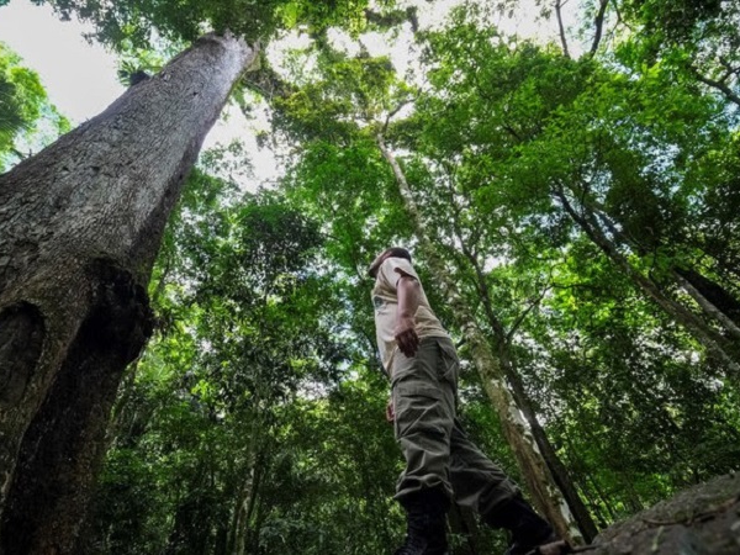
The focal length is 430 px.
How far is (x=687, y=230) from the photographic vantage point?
9.82m

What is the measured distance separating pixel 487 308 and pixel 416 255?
96.7 inches

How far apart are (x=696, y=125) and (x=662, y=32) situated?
89.1 inches

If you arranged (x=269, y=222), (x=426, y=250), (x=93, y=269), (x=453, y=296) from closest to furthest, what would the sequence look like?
(x=93, y=269) → (x=453, y=296) → (x=426, y=250) → (x=269, y=222)

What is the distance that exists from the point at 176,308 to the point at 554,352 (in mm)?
10200

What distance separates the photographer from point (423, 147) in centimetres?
1199

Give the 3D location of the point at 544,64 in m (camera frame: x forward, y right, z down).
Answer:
(10.14, 4.06, -4.97)

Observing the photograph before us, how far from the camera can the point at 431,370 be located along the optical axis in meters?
2.58

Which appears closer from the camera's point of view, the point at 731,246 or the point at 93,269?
the point at 93,269

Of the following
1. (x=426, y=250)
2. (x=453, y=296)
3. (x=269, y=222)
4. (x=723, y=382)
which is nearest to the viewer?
(x=453, y=296)

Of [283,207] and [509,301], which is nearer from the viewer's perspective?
[283,207]

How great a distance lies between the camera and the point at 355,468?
1076 centimetres

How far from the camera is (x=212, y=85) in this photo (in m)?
4.87

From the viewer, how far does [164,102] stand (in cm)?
381

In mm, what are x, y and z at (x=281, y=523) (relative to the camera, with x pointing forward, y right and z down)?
(7506, -1567, 4342)

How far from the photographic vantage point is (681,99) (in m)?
8.61

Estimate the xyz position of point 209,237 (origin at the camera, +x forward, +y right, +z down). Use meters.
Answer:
(10.13, -3.87, -0.96)

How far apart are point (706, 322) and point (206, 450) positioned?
1141 cm

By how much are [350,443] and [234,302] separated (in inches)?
177

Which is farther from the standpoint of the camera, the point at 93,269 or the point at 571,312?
the point at 571,312

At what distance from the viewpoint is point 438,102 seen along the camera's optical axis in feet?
36.2

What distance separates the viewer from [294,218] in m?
9.46

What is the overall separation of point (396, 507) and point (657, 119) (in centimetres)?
1148
